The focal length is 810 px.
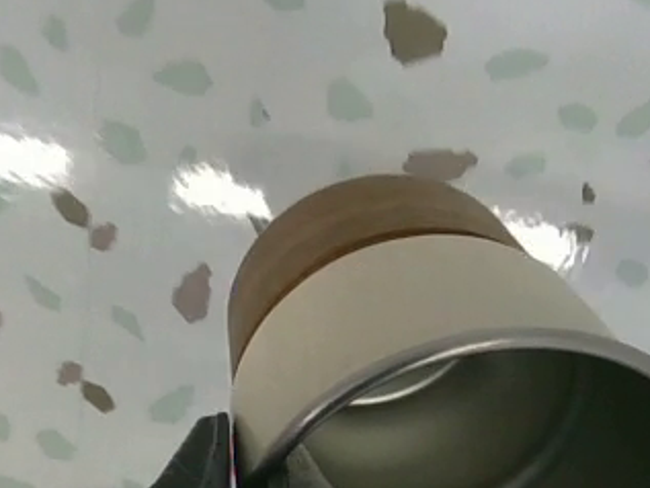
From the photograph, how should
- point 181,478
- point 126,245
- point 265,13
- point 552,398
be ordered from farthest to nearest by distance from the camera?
point 126,245 > point 265,13 > point 552,398 > point 181,478

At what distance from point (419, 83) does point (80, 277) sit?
4.69 inches

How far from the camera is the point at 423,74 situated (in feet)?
0.77

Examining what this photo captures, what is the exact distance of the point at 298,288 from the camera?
0.14 meters

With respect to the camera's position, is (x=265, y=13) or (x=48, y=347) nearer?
(x=265, y=13)

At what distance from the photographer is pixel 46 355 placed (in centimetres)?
26.2

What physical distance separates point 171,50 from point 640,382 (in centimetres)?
15.4

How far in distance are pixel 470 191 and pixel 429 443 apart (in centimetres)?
9.4

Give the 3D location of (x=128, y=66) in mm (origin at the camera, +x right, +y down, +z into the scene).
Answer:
(-56, -50, 233)

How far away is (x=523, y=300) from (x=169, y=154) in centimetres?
14.5

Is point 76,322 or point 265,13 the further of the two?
point 76,322

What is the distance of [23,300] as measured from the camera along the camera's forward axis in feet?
0.84

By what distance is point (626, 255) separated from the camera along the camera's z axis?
255 mm

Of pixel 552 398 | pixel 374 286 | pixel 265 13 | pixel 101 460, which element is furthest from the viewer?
pixel 101 460

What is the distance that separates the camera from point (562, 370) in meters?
0.17

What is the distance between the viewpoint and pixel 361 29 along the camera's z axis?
0.23m

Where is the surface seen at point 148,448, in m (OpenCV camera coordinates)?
(-0.062, 0.072, 0.276)

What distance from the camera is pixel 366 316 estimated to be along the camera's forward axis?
0.12 m

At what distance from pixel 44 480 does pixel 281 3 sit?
7.20 inches

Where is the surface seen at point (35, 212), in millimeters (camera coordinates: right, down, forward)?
(-90, -10, 246)

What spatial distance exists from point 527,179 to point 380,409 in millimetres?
97

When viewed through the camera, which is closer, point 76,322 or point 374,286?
point 374,286

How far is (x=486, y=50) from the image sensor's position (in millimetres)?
234
